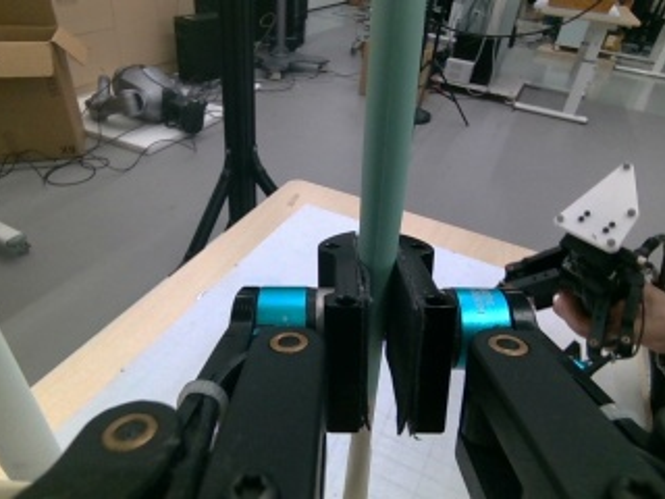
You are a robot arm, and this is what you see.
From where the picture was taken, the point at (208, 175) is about 209 cm away.
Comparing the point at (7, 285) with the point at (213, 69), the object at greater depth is the point at (213, 69).
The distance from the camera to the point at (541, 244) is 186 cm.
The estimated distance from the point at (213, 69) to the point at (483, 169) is 196 cm.
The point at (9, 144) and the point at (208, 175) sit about 88 cm from each other.
